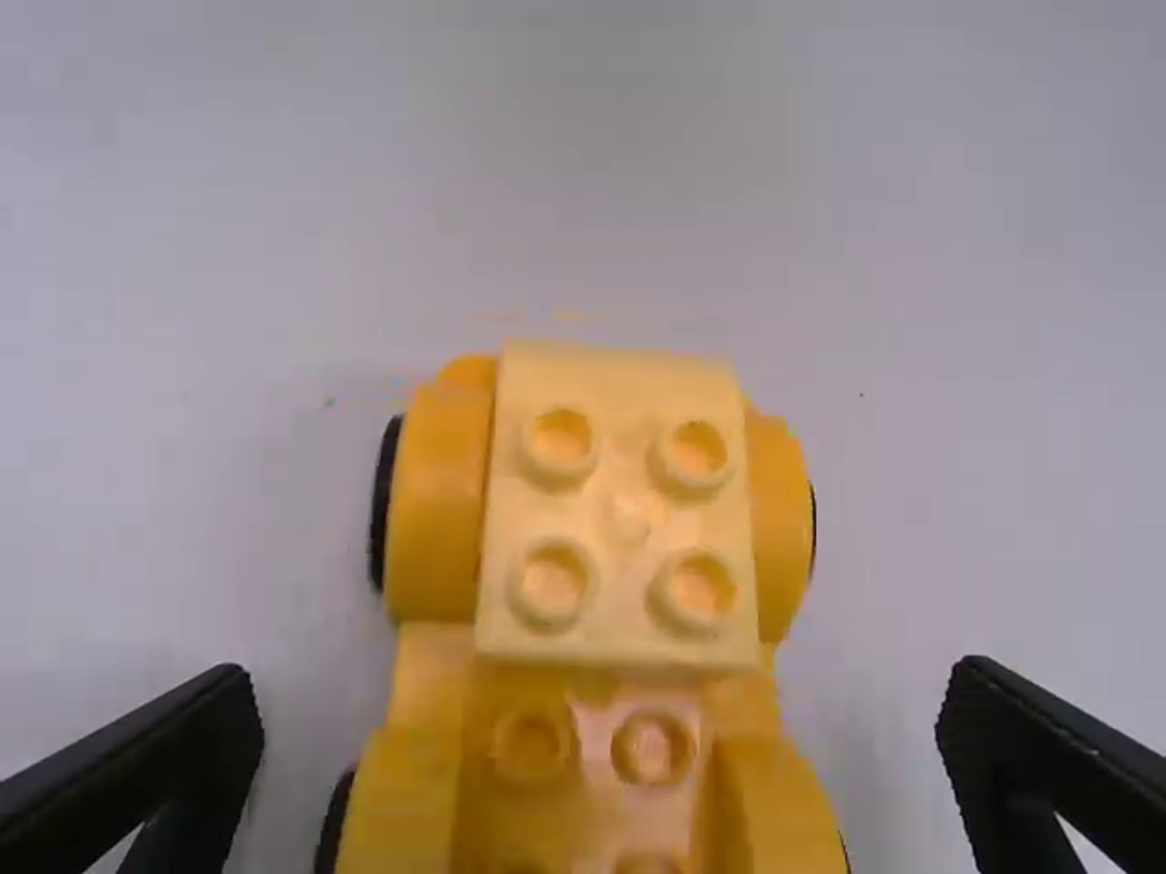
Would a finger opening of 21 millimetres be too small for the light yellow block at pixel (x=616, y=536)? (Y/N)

Y

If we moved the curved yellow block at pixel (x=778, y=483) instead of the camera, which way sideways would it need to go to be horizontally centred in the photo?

left

